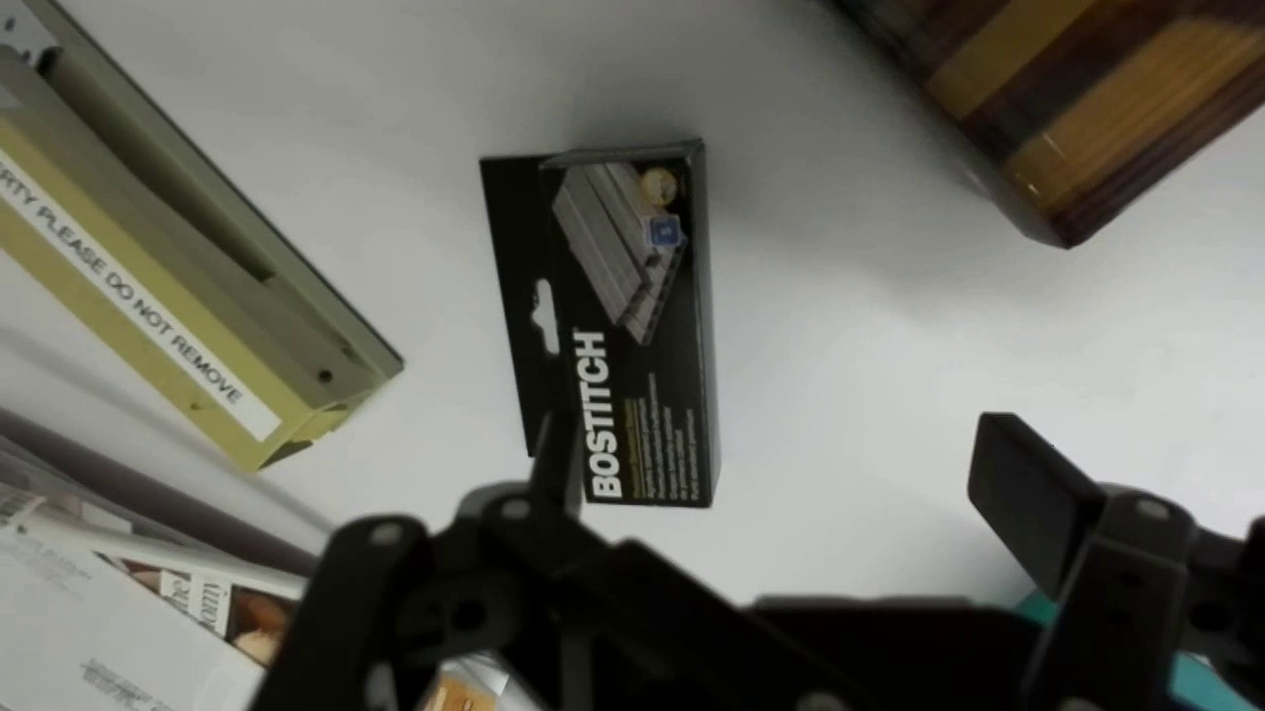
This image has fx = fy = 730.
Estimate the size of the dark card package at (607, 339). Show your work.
Actual size: about 11.0 cm
Opposite edges: (591, 150), (622, 502)
Apparent size = sqrt((622 - 591)^2 + (502 - 150)^2) = 353 px
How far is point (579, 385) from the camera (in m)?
0.221
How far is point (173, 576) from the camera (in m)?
0.322
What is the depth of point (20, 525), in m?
0.264
